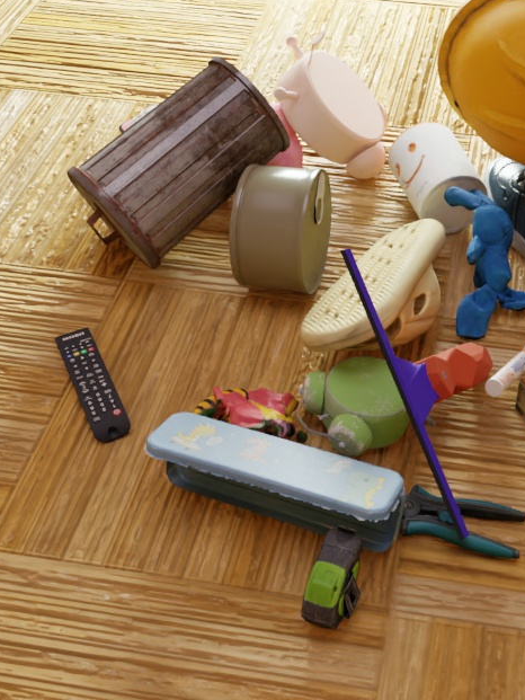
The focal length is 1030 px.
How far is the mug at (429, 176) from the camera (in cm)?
115.1
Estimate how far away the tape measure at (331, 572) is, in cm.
78.4
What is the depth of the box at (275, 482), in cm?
82.5
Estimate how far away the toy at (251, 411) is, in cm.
91.4
